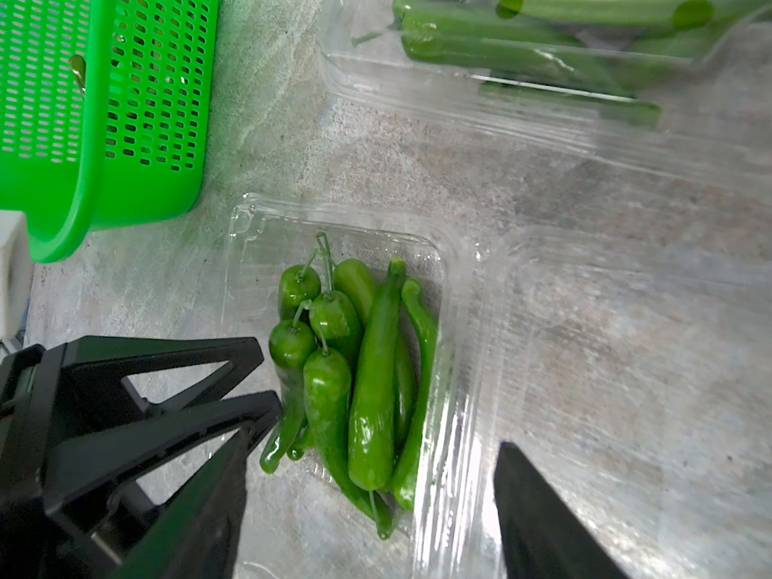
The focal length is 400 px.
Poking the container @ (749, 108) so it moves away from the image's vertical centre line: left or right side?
left
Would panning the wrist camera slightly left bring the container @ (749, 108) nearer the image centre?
no
